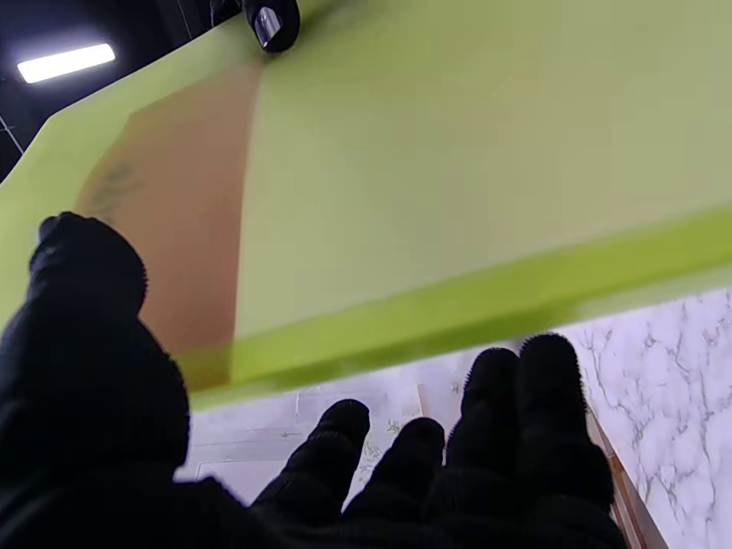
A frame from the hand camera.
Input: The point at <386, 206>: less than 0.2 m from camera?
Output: yes
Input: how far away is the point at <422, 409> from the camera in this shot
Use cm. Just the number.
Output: 68.1
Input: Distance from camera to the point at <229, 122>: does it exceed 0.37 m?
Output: no
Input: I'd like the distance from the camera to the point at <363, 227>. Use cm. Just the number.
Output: 12.0
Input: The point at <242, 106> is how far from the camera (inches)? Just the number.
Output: 7.0
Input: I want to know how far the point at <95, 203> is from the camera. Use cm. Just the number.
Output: 16.7
